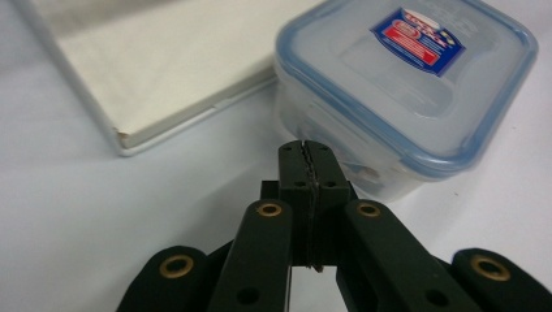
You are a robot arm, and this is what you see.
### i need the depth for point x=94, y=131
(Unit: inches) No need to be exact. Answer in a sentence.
Point x=94, y=131 is at a depth of 5 inches.

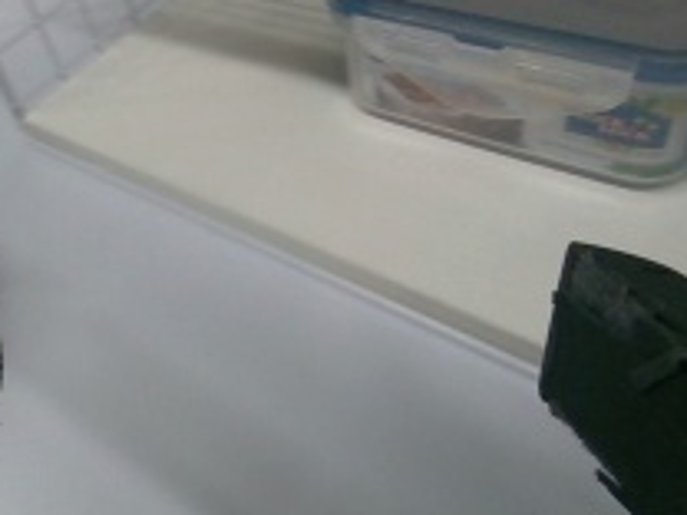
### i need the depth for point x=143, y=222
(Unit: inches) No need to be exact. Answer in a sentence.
Point x=143, y=222 is at a depth of 10 inches.

